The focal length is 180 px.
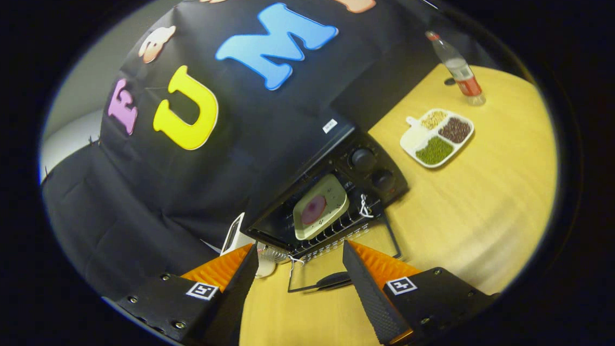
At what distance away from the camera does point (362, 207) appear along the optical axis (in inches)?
11.70

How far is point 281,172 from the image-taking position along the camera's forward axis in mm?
380

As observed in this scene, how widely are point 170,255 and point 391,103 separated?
4.650 ft

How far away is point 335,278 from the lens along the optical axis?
239 millimetres

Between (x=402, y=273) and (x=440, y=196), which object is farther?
(x=440, y=196)

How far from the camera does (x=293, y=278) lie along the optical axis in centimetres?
36.2

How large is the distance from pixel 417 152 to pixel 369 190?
15.8 cm

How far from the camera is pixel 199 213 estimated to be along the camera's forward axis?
27.69 inches

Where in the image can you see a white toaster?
[234,237]

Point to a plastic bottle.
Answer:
(457,68)

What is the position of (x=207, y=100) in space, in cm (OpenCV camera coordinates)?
(-30.7, -26.1, 43.1)

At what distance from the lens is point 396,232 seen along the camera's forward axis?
27.1cm

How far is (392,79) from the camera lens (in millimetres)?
411

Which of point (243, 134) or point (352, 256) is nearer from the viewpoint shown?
point (352, 256)

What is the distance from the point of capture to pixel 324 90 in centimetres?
43.5

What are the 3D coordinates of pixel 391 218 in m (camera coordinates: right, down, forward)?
(0.167, 0.101, 0.302)

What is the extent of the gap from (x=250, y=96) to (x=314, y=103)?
0.614 feet

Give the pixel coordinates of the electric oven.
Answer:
(327, 197)

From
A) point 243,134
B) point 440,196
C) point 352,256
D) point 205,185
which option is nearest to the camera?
point 352,256

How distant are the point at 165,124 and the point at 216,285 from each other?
67.2 cm

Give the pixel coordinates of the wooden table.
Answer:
(478, 213)
